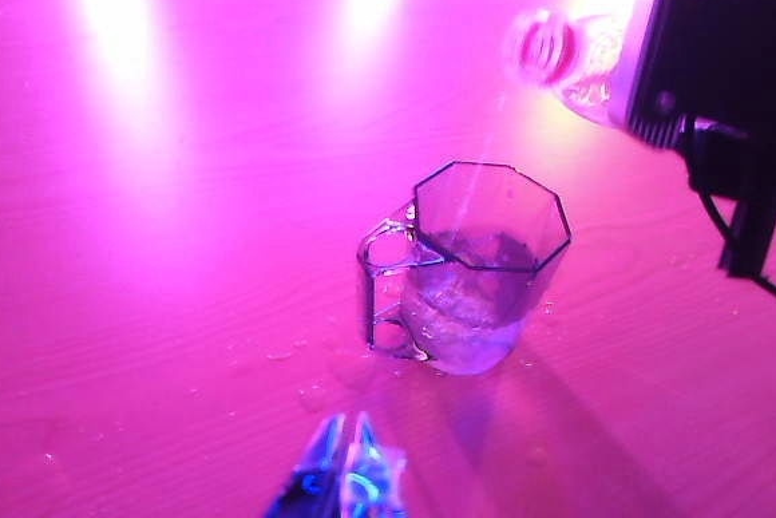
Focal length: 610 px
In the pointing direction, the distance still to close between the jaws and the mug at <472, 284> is 0.16 metres.
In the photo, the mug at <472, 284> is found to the right of the gripper.
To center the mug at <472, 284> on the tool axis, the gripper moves 0.04 metres to the right and 0.09 metres down.
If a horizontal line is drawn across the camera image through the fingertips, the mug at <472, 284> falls above it.
